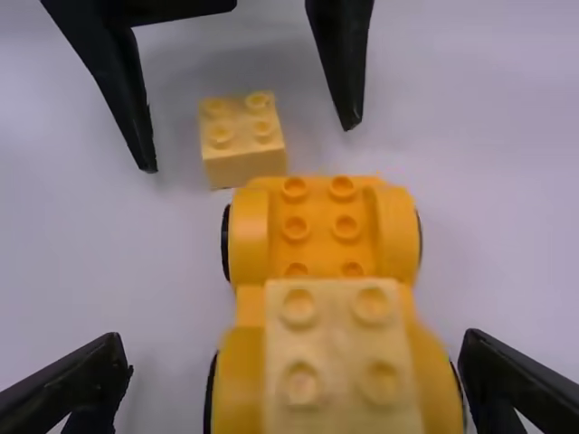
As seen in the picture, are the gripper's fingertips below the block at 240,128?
Yes.
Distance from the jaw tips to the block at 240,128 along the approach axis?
~70mm.
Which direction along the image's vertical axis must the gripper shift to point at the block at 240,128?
Up.
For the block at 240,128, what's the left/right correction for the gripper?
21mm left.
